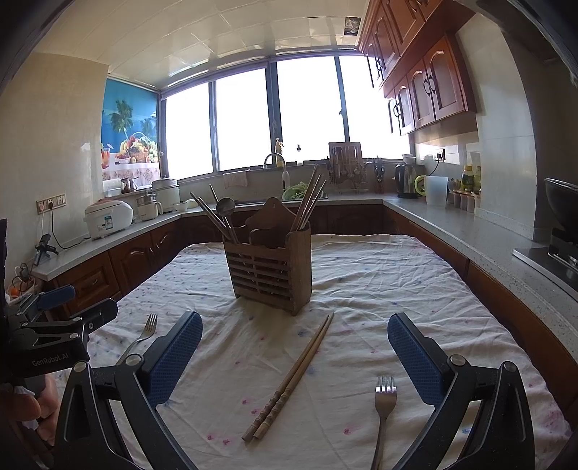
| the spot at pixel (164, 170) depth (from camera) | 212.0 centimetres. |
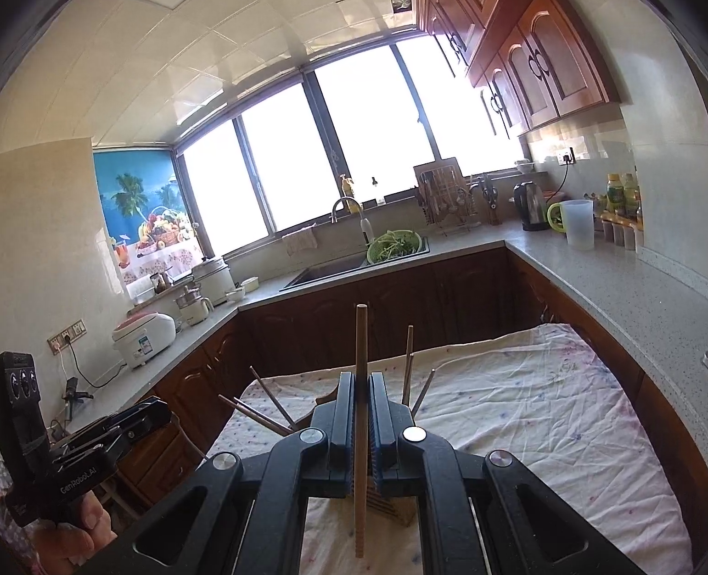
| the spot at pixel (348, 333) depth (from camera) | 141.7 centimetres. |
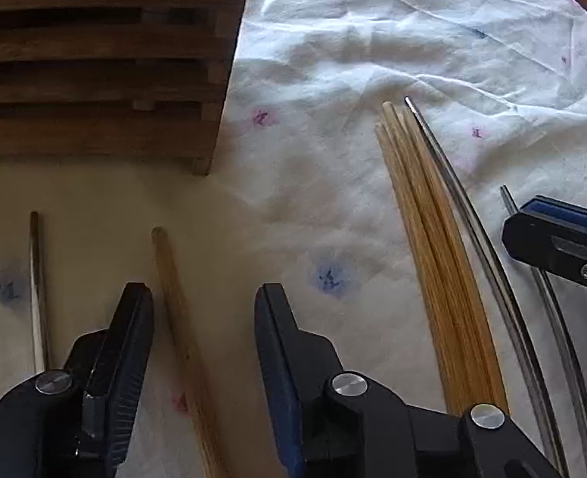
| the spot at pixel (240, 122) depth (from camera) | 15.8 centimetres. |
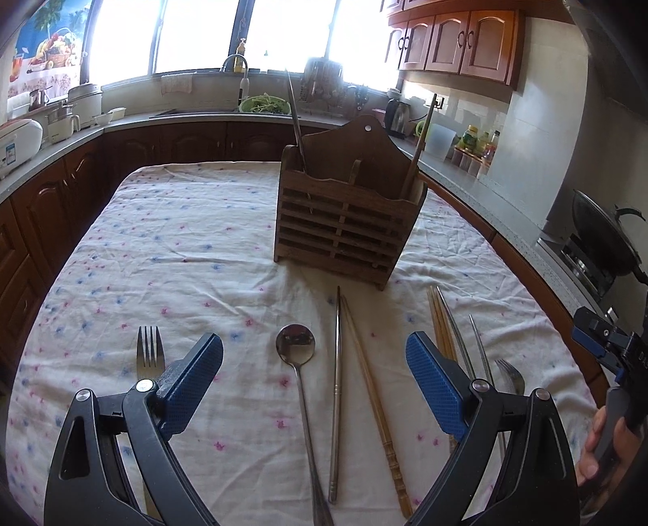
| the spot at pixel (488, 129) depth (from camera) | 91.3 centimetres. |
